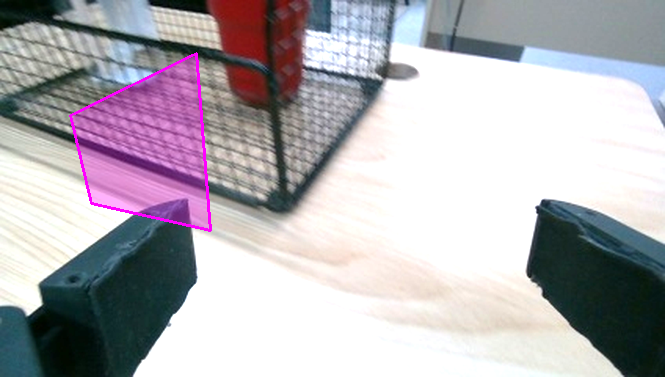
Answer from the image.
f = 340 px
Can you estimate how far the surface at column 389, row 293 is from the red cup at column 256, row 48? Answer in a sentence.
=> The 3D distance between the red cup at column 256, row 48 and the surface at column 389, row 293 comes to 20.8 cm.
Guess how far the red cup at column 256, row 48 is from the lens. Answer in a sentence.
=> Along the camera's viewing axis, the red cup at column 256, row 48 is 26.8 cm out.
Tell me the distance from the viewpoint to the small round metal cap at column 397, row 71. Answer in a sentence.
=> The camera sees the small round metal cap at column 397, row 71 at a depth of 38.5 cm.
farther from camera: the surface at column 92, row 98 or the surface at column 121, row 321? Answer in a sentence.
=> Of the surface at column 92, row 98 and the surface at column 121, row 321, the more remote from the camera is the surface at column 92, row 98.
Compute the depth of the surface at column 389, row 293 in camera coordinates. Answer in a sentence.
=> Seen from the camera, the surface at column 389, row 293 lies at a depth of 18.1 cm.
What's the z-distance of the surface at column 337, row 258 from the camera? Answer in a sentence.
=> The camera is separated from the surface at column 337, row 258 by 19.7 cm.
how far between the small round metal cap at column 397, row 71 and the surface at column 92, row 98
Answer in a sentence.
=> In the real scene, the small round metal cap at column 397, row 71 and the surface at column 92, row 98 are separated by 32.0 cm, point to point.
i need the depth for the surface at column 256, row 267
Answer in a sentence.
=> From the lens, the surface at column 256, row 267 is about 19.3 cm away.
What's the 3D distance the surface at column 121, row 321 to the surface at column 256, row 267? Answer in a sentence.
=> The segment joining the surface at column 121, row 321 and the surface at column 256, row 267 has a length of 13.4 cm.
